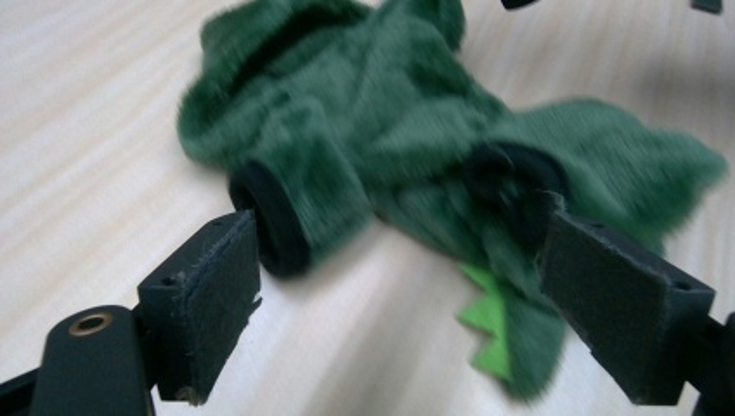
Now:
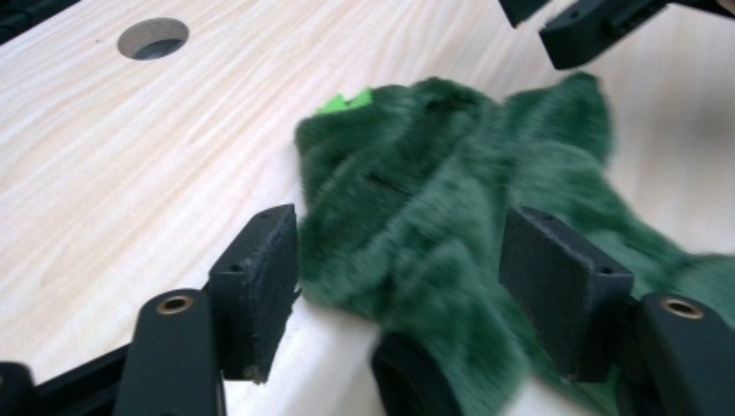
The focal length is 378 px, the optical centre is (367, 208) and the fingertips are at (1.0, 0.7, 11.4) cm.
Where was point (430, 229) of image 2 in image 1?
[297, 92]
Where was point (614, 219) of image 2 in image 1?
[457, 83]
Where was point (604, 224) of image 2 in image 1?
[448, 88]
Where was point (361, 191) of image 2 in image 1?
[243, 68]
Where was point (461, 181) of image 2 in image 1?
[334, 61]
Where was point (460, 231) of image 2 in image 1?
[320, 91]
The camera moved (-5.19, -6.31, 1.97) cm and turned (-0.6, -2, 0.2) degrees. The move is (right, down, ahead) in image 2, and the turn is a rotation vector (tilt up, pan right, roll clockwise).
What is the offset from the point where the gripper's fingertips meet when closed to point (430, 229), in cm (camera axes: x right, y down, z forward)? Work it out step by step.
Same point in image 1: (297, 92)
Lens distortion: small
Corrected for the turn = (297, 92) rotated by (0.6, 2, -0.2) degrees = (310, 89)
Shift in y = 89 - 229 = -140 px
Pixels from centre = 89 - 208 = -119 px
Depth = (focal length * move down - pixels from centre * move ahead) / shift = (378 * (-6.31) - (-119) * 1.97) / (-140) = (-2385.18 - (-234.43)) / (-140) = -2150.75 / (-140) = 15.4 cm
Right of the camera = (x - centre x) * depth / focal length = (430 - 367) * 15.4 / 378 = 2.6 cm
Down from the camera = (y - centre y) * depth / focal length = (229 - 208) * 15.4 / 378 = 0.9 cm
From the fingertips = (right, down, depth) - fingertips = (2.6, 0.9, 15.4) - (1.0, 0.7, 11.4) = (1.6, 0.2, 4.0) cm
Between the fingers? no
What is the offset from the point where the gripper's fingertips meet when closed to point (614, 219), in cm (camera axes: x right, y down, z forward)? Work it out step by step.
Same point in image 1: (457, 83)
Lens distortion: small
Corrected for the turn = (457, 83) rotated by (0.6, 2, -0.2) degrees = (471, 77)
Shift in x = 471 - 614 = -143 px
Pixels from centre = 471 - 367 = 104 px
Depth = (focal length * move right - pixels from centre * move ahead) / shift = (378 * (-5.19) - 104 * 1.97) / (-143) = (-1961.82 - 204.88) / (-143) = -2166.7 / (-143) = 15.2 cm
Right of the camera = (x - centre x) * depth / focal length = (614 - 367) * 15.2 / 378 = 9.9 cm
Down from the camera = (y - centre y) * depth / focal length = (219 - 208) * 15.2 / 378 = 0.4 cm
From the fingertips = (right, down, depth) - fingertips = (9.9, 0.4, 15.2) - (1.0, 0.7, 11.4) = (8.9, -0.3, 3.8) cm
Between the fingers? no
